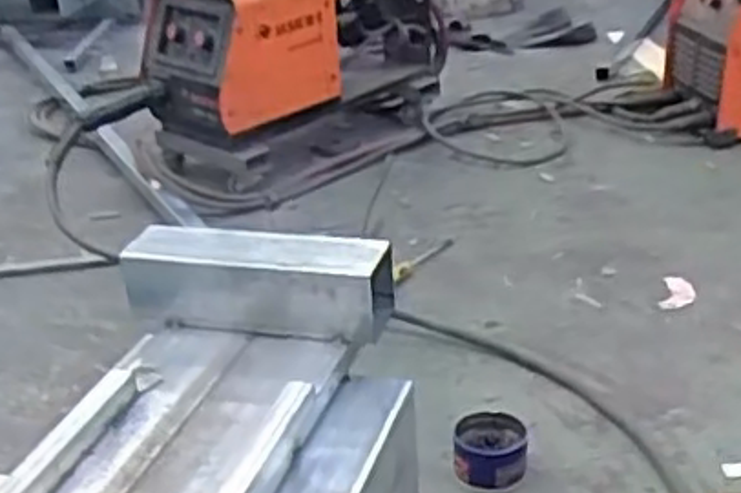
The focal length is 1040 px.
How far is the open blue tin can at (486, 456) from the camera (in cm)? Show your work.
Opposite edges: (490, 411), (490, 491)
Physical size: about 8.5 cm
Size in pixels = 491 - 411 = 80 px
Distance = focal length * physical size / size in pixels = 1040 * 8.5 / 80 = 110.5 cm
